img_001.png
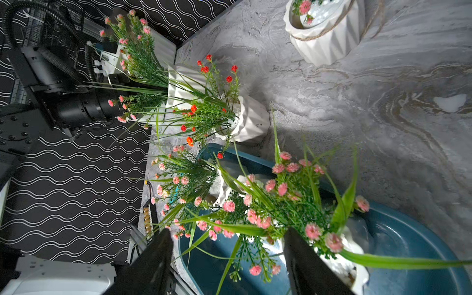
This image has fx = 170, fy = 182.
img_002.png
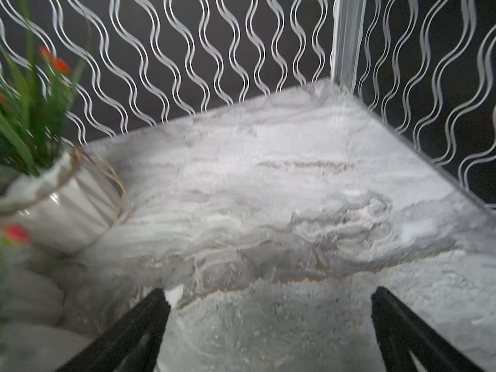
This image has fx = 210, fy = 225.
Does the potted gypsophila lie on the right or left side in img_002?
left
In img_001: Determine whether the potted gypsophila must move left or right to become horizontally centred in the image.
left
